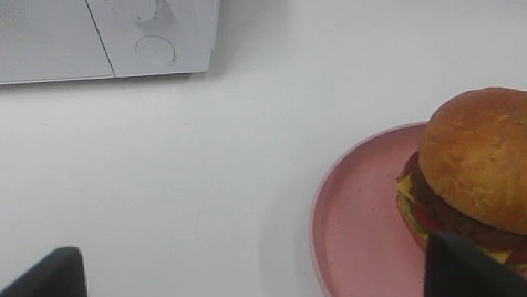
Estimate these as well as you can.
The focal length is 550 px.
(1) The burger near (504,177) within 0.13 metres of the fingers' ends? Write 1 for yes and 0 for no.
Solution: 0
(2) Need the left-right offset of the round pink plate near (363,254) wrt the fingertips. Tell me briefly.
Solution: From here, 0.086 metres to the right.
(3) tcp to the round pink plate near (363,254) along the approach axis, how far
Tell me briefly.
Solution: Around 0.232 metres to go.
